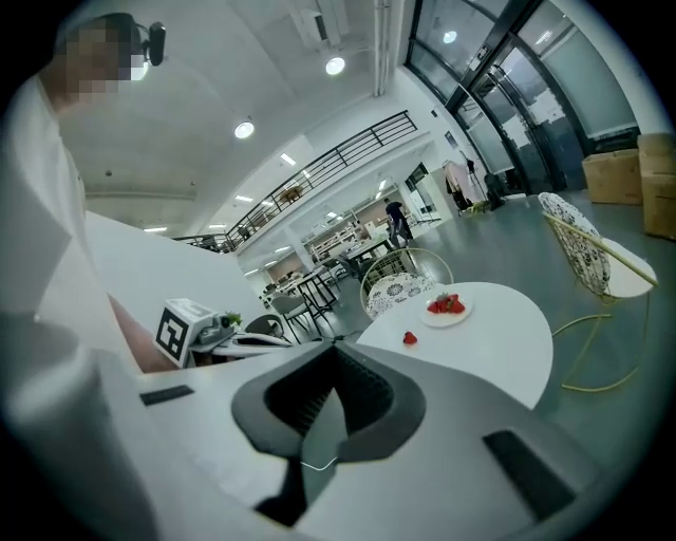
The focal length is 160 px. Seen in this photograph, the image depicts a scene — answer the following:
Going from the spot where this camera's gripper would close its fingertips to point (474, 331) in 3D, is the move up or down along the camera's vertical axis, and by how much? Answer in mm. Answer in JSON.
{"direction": "down", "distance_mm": 90}

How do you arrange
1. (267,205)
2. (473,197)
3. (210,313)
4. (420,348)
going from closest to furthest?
(210,313)
(420,348)
(473,197)
(267,205)

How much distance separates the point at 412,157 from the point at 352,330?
5.49m

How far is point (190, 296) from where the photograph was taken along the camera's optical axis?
2107 millimetres

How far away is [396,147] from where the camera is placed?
3836 mm

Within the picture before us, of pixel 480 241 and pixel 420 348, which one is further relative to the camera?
pixel 480 241

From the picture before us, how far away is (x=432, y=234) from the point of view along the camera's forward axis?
3.98m

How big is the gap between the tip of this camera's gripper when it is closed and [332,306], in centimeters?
309.1

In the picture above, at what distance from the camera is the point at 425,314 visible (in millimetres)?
430

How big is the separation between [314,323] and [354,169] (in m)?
4.20

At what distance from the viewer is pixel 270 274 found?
5730 mm

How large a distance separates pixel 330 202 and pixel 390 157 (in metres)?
2.28

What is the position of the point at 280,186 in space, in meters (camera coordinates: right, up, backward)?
(-1.904, 2.712, -4.877)

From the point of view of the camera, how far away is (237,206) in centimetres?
529.1

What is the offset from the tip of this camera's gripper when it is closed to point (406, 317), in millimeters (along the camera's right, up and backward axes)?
(231, -111, -374)

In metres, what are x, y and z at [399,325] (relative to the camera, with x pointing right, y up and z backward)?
(0.196, -0.184, -0.462)

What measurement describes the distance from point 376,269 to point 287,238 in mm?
4454

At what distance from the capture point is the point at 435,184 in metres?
4.21

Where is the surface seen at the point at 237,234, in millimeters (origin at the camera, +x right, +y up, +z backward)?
(-3925, 1295, -5613)

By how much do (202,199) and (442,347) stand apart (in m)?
7.00

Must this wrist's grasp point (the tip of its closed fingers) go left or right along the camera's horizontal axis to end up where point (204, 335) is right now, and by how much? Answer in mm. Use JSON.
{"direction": "left", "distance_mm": 164}

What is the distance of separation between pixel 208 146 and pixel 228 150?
62.7 cm

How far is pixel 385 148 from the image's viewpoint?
12.757ft

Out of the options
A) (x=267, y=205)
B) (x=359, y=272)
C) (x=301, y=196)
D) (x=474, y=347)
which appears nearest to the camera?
(x=474, y=347)

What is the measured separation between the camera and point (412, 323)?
0.44m

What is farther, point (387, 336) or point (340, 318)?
point (340, 318)
